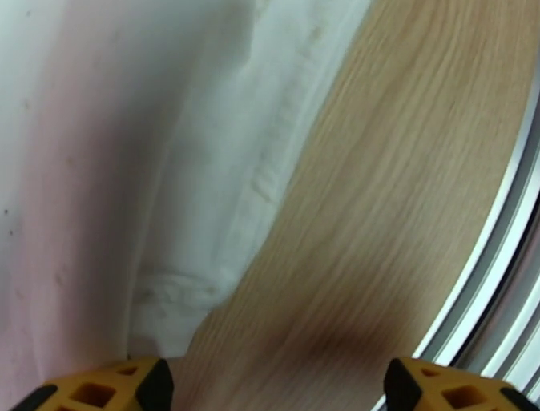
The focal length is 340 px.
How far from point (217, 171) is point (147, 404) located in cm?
7.3

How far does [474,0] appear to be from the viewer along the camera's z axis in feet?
0.315

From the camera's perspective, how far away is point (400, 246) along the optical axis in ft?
0.352

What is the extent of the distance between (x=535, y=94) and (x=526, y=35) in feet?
0.090

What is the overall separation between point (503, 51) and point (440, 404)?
0.126 metres

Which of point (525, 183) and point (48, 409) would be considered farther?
point (525, 183)

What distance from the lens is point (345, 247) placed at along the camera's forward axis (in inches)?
4.28

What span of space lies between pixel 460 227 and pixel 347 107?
0.058m

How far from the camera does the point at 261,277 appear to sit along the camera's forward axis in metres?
0.112

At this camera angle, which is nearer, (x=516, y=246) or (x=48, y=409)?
(x=48, y=409)

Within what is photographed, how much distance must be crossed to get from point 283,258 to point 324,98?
0.054 meters

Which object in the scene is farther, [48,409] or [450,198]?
[450,198]

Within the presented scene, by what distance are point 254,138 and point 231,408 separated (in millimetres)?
105

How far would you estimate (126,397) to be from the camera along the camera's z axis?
0.064m

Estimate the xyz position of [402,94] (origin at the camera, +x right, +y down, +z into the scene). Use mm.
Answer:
(45, -37, 103)

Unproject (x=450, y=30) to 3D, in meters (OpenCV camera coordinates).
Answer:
(0.067, -0.066, 0.099)

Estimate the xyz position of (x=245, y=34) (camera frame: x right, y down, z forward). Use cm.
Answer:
(-0.8, -5.7, 10.2)

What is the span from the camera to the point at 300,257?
0.110 meters

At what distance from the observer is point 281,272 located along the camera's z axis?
0.364ft

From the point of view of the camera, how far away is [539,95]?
98 mm

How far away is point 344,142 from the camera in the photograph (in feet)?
0.347
